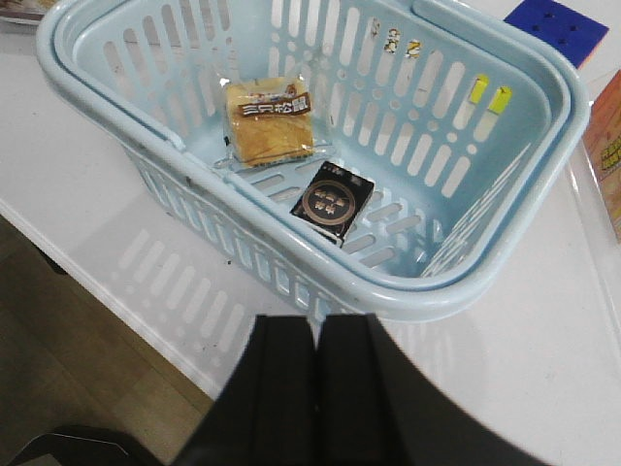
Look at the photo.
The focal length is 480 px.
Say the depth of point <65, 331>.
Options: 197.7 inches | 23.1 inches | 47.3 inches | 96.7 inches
47.3 inches
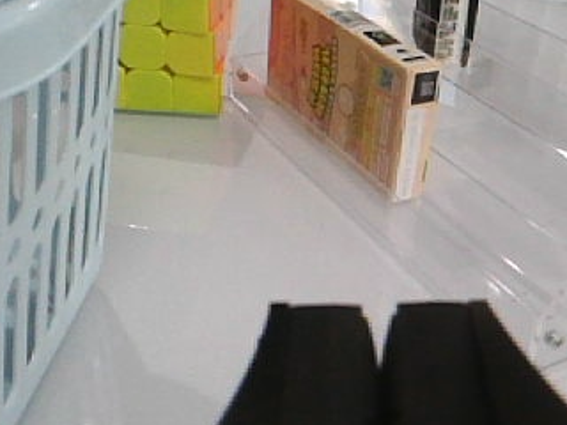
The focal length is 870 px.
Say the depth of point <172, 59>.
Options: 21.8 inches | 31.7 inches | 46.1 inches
21.8 inches
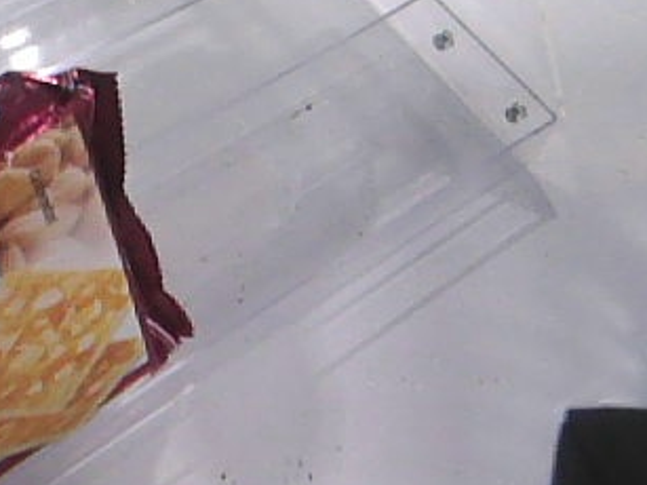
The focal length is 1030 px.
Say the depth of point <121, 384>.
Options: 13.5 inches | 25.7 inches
13.5 inches
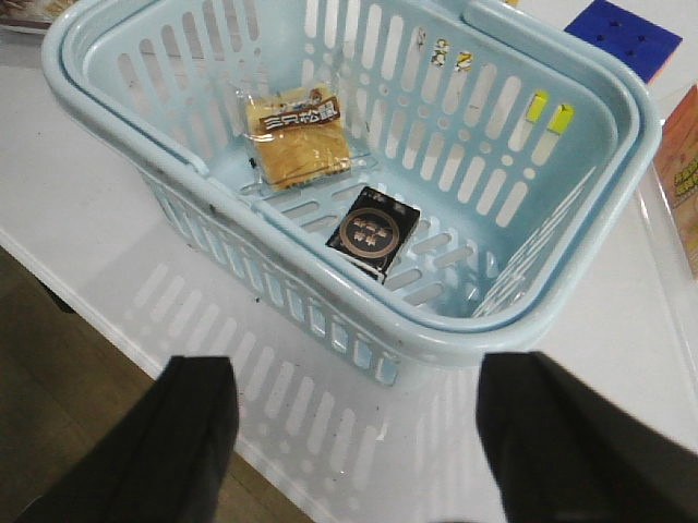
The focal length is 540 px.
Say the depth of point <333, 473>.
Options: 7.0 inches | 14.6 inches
14.6 inches
